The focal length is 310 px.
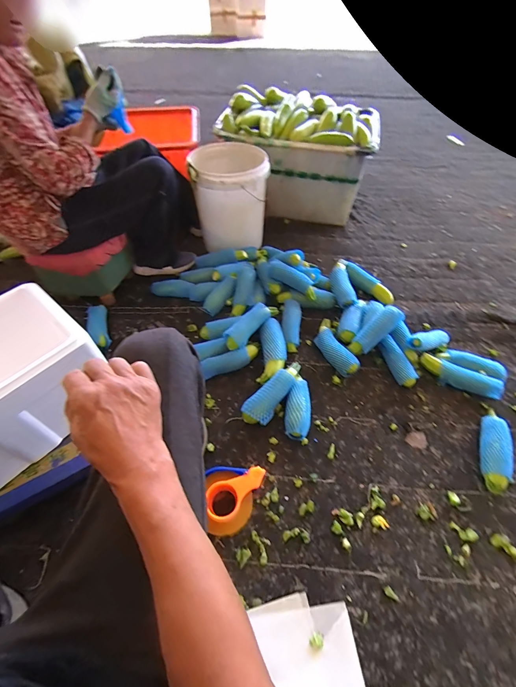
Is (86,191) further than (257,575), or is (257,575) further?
(86,191)

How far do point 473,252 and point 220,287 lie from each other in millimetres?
1174

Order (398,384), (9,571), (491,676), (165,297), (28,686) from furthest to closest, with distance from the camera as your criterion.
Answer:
(165,297), (398,384), (9,571), (491,676), (28,686)

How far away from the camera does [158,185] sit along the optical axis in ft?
3.325

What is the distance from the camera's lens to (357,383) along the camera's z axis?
1.000 meters

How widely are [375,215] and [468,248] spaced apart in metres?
0.474

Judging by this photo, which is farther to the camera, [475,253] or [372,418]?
[475,253]

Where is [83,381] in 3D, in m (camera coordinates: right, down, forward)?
(-0.190, 0.042, 0.333)

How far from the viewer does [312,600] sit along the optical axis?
2.170 ft

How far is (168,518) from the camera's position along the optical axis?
0.310 meters

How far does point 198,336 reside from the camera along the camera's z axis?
111.7 cm

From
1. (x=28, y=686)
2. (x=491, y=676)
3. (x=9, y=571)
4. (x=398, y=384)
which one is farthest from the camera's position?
(x=398, y=384)

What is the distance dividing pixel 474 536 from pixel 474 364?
1.654ft

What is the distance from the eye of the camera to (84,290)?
4.362ft

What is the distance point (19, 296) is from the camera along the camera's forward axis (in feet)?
2.742

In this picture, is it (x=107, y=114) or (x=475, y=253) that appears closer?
(x=107, y=114)

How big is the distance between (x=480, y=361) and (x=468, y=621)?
2.313 feet

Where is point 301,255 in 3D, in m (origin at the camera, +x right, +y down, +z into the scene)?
(0.168, -0.339, 1.184)

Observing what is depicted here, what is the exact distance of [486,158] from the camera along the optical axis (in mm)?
2000

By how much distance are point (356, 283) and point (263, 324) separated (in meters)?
0.459

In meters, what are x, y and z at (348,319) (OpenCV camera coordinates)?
(0.324, -0.086, 1.102)

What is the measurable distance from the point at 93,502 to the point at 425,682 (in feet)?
2.380

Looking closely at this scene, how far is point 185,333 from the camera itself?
3.820ft
